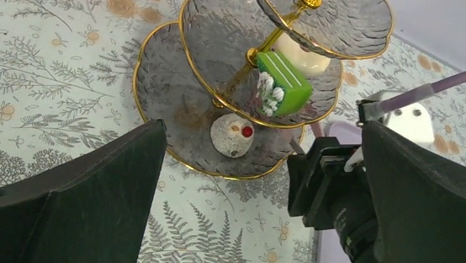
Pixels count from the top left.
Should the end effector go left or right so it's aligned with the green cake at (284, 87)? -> right
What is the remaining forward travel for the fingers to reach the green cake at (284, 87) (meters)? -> 0.141
